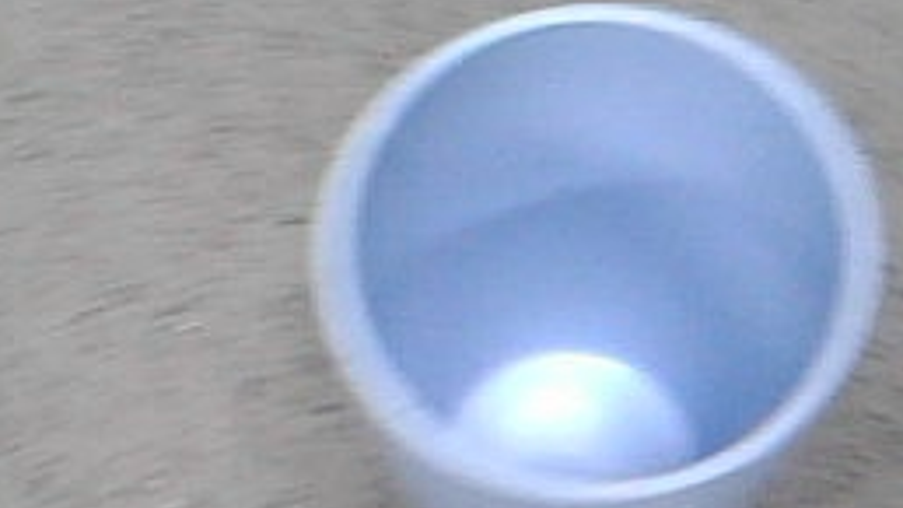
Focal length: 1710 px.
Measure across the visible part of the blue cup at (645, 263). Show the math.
Physical size ≈ 8.1 cm
Edges: (368, 409), (858, 152)
Size in the image = √((858 - 368)² + (409 - 152)²) = 553 px
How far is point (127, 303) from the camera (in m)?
0.363
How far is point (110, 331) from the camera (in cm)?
36.0
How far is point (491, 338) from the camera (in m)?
0.340
